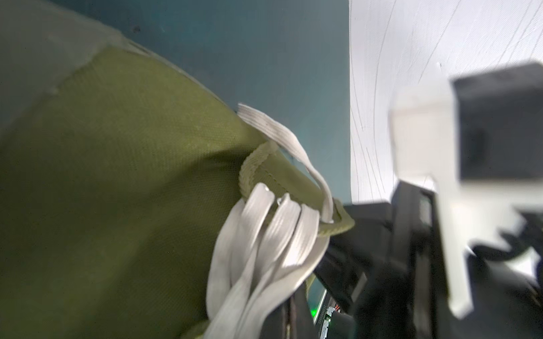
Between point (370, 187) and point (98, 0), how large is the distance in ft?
1.94

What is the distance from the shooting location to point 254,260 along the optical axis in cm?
9.5

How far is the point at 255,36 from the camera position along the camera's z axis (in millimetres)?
172

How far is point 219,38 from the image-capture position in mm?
144

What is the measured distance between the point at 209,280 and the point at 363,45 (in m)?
0.51

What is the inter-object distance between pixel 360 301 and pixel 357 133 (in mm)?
463

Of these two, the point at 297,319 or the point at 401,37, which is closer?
the point at 297,319

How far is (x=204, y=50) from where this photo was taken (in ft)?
0.44

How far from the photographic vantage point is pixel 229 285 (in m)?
0.10

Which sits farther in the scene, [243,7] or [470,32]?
[470,32]

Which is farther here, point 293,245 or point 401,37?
point 401,37

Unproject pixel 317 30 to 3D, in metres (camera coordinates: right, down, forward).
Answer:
(0.056, -0.156, 0.270)

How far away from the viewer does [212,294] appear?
99mm

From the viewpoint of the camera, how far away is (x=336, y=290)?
138mm

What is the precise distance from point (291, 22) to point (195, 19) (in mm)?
119

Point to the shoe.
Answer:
[106,186]

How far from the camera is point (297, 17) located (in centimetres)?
22.4

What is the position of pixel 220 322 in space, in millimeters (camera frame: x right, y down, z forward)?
(-20, 56, 88)
